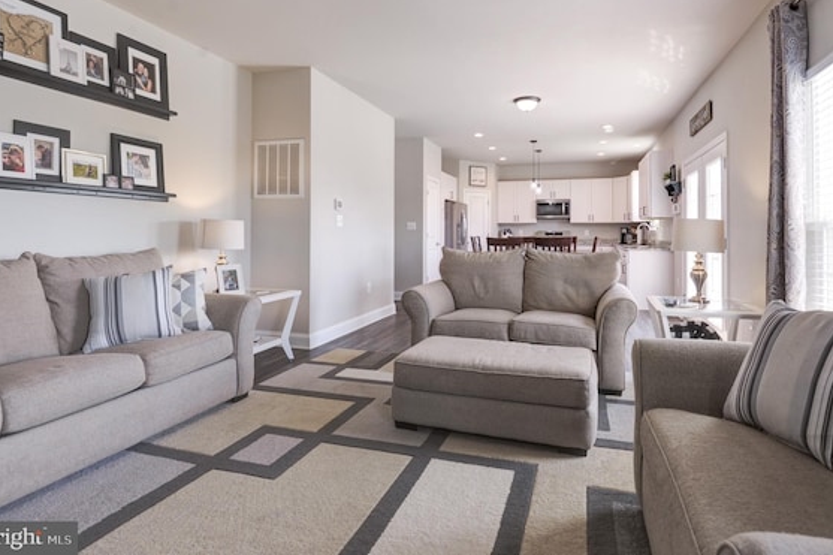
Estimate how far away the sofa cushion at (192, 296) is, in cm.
277.1
